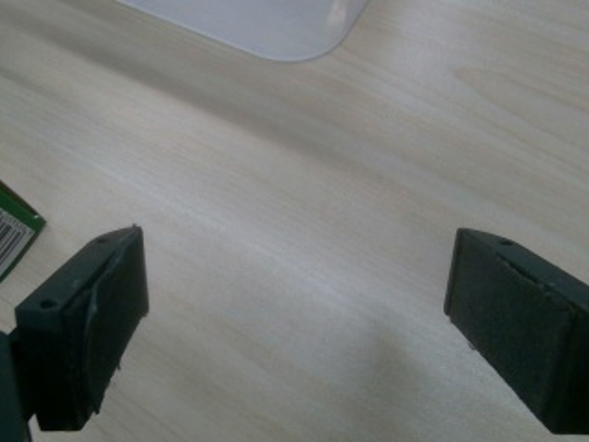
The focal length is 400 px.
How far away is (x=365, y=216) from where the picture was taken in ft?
0.486

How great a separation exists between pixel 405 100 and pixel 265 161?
0.220ft

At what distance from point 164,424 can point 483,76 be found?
18.4 centimetres

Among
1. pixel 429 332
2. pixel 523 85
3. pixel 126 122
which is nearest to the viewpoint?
pixel 429 332

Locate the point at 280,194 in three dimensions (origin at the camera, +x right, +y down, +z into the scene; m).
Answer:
(-0.005, -0.010, 0.146)

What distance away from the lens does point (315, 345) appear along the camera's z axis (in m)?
0.128

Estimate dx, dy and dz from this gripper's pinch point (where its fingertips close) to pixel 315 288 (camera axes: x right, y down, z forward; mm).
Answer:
(8, 16, 23)

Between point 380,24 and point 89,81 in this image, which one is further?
point 380,24

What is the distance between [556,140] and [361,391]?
12.8 centimetres

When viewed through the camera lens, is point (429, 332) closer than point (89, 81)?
Yes

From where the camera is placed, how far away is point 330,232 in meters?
0.144

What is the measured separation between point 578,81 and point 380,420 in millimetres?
167

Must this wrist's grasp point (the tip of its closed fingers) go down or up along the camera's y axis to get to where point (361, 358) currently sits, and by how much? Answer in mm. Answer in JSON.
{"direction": "down", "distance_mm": 37}

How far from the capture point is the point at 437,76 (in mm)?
179

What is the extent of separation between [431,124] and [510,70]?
0.050m

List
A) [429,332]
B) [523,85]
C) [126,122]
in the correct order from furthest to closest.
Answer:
[523,85], [126,122], [429,332]

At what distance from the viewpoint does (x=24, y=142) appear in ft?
0.478

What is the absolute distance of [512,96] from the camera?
0.585 feet

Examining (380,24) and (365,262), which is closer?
(365,262)

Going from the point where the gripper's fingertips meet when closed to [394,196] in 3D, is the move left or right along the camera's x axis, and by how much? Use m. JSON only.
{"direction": "right", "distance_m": 0.038}

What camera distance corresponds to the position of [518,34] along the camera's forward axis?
19.0cm

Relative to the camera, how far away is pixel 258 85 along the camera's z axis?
0.166m

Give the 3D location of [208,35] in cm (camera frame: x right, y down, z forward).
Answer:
(-3.9, -8.3, 17.7)

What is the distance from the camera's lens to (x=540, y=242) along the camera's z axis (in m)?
0.150

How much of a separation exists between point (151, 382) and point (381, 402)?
0.069 m

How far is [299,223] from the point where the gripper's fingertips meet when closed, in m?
0.030

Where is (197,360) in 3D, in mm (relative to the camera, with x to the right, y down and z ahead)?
(-30, 43, 122)
